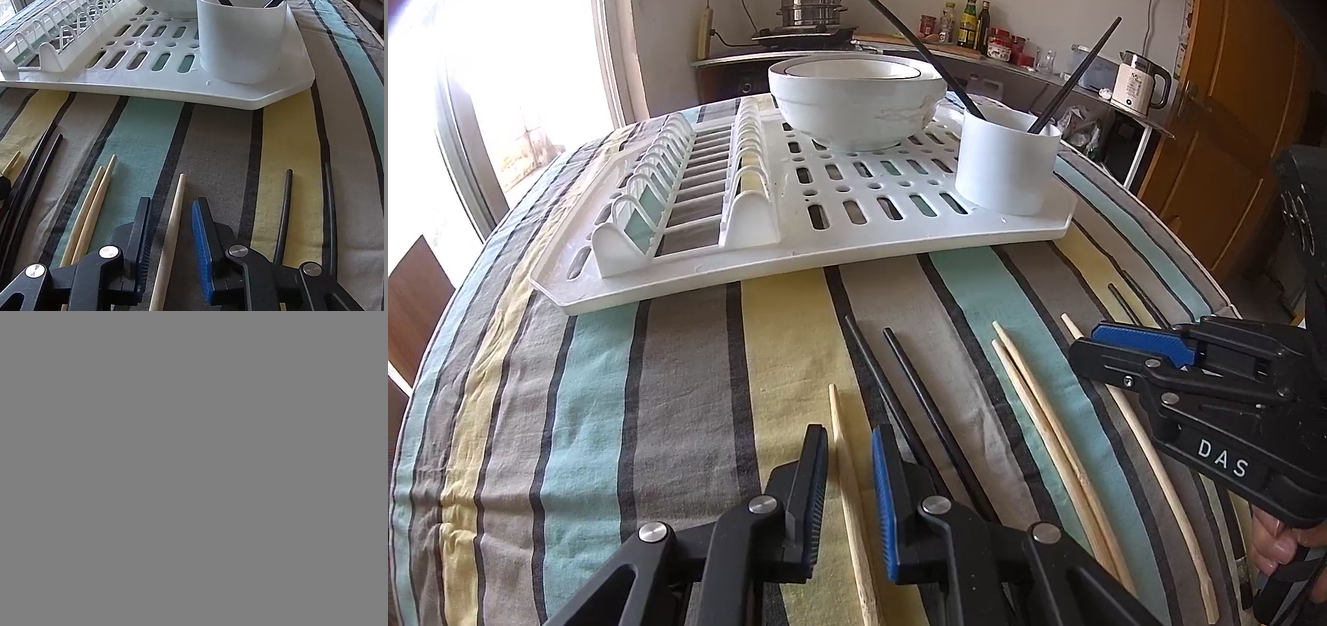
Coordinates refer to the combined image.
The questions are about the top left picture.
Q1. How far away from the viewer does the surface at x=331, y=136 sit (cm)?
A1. The camera is 16.2 cm from the surface at x=331, y=136.

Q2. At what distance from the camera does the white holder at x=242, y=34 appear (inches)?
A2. The white holder at x=242, y=34 sits about 5.6 in away.

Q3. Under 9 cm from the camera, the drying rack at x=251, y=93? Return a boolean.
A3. false

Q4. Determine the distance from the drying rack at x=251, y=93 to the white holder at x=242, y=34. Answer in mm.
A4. 42 mm

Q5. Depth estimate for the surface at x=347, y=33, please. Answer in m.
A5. That's 0.267 m.

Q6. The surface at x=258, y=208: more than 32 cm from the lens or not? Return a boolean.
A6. false

